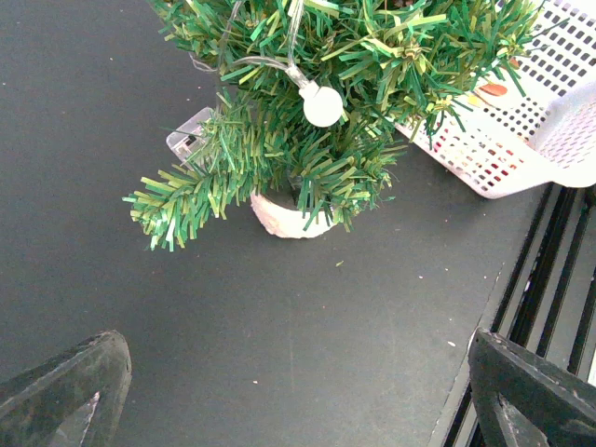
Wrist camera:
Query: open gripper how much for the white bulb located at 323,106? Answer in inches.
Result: Something like 0.6 inches.
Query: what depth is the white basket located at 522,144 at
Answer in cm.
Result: That's 28.3 centimeters.
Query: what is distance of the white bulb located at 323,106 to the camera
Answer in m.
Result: 0.145 meters from the camera.
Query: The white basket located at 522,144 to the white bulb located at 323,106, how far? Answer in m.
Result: Somewhere around 0.215 meters.
